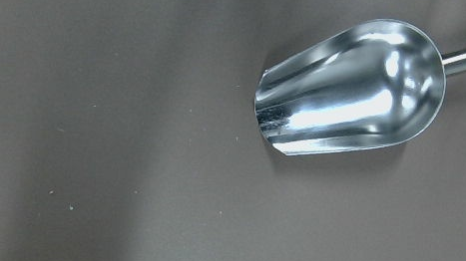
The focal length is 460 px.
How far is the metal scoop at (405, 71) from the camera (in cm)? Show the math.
True size ≈ 8.8 cm
Edges: (388, 20), (424, 128)
Apparent size = √((424 - 388)² + (128 - 20)²) = 114 px
Depth = focal length × true size / apparent size = 460 × 8.8 / 114 = 35.5 cm
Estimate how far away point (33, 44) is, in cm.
35.7
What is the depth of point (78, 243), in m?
0.37
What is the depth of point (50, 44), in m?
0.36
